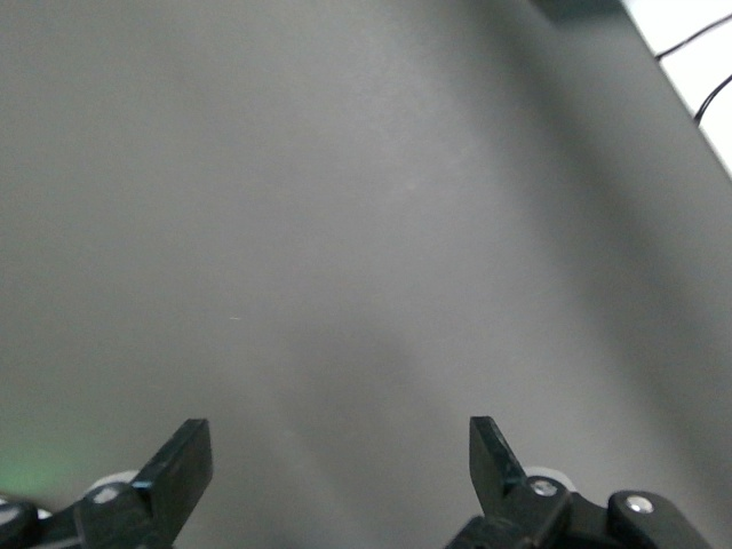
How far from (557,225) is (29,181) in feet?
2.15

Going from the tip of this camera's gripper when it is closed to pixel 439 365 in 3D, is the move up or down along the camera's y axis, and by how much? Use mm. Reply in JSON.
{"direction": "down", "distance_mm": 41}

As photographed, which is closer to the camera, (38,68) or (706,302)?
(706,302)

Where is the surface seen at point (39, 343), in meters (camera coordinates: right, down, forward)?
(-0.436, 0.085, 0.580)

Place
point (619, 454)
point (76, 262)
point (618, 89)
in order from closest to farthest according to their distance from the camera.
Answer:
1. point (618, 89)
2. point (619, 454)
3. point (76, 262)

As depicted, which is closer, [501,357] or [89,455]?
[501,357]

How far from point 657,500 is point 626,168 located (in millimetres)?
488

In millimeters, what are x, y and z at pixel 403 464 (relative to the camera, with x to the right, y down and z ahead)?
(42, 230, 547)

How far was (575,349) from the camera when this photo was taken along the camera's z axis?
20.30 inches

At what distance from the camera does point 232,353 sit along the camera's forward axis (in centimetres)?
55.5

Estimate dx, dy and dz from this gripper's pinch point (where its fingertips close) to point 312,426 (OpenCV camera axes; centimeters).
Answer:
(-6.1, 12.1, 38.9)

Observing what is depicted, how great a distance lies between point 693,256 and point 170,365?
2.092 ft

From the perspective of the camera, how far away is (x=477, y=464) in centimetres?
14.4

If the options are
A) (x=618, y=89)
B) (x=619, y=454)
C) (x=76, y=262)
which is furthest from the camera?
(x=76, y=262)

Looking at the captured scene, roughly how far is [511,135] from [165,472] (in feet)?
1.61

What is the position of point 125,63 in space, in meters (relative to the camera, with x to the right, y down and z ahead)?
(-0.299, -0.265, 0.538)

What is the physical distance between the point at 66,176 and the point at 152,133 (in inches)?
5.03

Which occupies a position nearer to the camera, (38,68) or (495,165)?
(495,165)

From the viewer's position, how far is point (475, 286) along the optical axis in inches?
20.50

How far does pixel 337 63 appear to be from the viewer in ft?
1.69

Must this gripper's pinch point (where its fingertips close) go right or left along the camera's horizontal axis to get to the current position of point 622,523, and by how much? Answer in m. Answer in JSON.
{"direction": "right", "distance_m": 0.063}

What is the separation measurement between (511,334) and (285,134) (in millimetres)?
358

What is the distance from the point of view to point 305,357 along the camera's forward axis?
54.7cm

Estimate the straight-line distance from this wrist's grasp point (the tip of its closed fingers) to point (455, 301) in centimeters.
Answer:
37.9

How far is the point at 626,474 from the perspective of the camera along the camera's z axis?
52.1 centimetres

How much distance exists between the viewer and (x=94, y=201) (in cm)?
55.6

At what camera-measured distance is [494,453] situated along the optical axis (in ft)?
0.40
